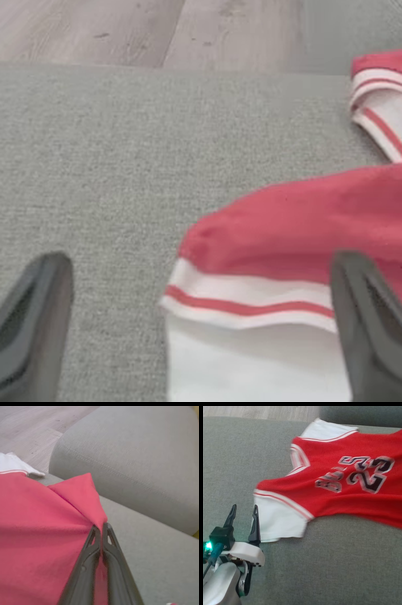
[request] Estimate how far the spot at (x=16, y=218) lies from the spot at (x=347, y=44) in the physical scene.
[reply] Around 21 inches
[request] how far the spot at (x=381, y=325) from the spot at (x=258, y=205)
[reply] Around 5 inches
[request] So how far away from us is the spot at (x=202, y=9) in this picture?
[reply] Around 59 inches
